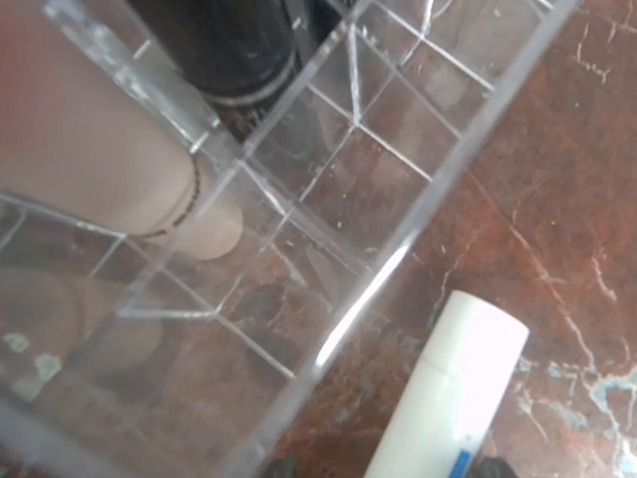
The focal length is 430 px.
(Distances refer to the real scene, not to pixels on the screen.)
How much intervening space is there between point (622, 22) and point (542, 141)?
0.043 metres

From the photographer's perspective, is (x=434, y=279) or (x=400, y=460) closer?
(x=400, y=460)

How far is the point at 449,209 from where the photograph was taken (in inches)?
4.22

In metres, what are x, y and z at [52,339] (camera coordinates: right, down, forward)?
(-0.062, 0.023, 0.114)

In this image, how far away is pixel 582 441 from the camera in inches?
3.70

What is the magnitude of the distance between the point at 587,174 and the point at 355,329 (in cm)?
7.3

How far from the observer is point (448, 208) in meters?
0.107

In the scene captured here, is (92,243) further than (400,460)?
Yes

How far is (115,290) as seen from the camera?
0.372 ft

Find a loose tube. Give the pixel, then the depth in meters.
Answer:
(418, 456), 0.082 meters

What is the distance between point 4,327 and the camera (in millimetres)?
116

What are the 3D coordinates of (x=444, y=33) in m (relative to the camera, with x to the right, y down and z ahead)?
(0.035, -0.053, 0.113)

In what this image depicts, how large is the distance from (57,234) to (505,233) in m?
0.113

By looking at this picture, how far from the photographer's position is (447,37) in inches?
4.43

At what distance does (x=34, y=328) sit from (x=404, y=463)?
0.304 ft

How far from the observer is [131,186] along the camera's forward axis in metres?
0.070

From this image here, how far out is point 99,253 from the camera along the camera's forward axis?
116 mm
